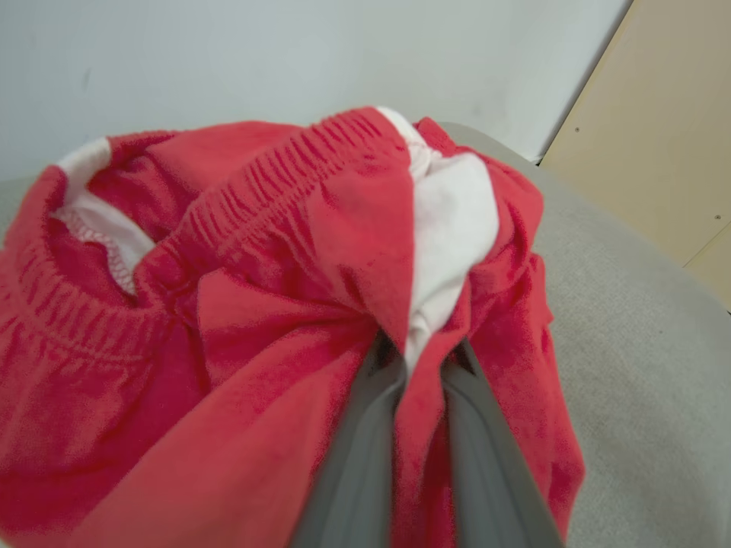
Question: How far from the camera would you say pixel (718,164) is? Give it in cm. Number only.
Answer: 78.1

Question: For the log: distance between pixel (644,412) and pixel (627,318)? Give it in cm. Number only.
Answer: 9.1

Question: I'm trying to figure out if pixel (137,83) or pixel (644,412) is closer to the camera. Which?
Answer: pixel (644,412)

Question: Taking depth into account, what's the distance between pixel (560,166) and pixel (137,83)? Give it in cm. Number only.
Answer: 121.4

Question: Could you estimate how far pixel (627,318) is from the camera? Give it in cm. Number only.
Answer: 28.9

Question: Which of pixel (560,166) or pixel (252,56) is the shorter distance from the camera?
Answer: pixel (252,56)

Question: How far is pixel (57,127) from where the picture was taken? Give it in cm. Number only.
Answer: 37.0

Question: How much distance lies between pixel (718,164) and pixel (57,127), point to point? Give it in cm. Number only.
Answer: 120.7

